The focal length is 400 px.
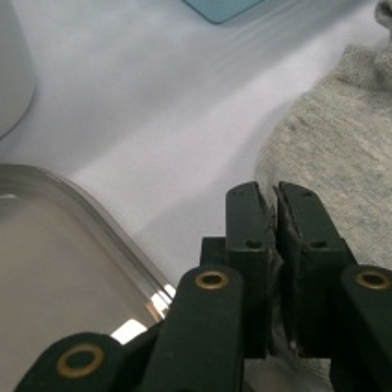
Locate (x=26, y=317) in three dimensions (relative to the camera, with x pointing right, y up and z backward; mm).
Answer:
(-44, -32, -109)

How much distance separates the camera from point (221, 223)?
0.401ft

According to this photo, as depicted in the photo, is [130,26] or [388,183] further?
[130,26]

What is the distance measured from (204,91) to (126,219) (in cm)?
5.6

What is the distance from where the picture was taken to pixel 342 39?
0.16 m

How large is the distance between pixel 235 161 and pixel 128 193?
3.6cm

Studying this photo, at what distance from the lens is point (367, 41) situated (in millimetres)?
158

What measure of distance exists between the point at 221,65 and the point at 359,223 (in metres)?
0.08

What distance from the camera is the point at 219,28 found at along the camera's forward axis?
160mm

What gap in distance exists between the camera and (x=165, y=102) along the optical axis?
5.65 inches

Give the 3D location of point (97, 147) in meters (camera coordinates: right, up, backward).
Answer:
(-0.032, 0.016, -0.135)

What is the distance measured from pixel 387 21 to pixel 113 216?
117 mm

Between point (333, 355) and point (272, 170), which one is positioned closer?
point (333, 355)

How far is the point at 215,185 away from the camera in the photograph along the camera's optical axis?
0.13m

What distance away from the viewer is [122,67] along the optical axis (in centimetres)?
15.1

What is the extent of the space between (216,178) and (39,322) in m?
0.07

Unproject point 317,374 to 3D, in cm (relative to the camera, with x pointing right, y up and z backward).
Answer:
(2.7, -4.0, -8.9)

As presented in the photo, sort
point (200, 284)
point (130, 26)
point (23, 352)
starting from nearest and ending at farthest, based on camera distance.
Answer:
point (200, 284)
point (23, 352)
point (130, 26)

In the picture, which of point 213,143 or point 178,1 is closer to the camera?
point 213,143

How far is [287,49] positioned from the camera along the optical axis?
0.15m

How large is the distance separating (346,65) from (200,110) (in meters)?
0.05

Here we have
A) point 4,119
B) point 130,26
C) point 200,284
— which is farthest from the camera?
point 130,26

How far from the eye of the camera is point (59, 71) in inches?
5.91
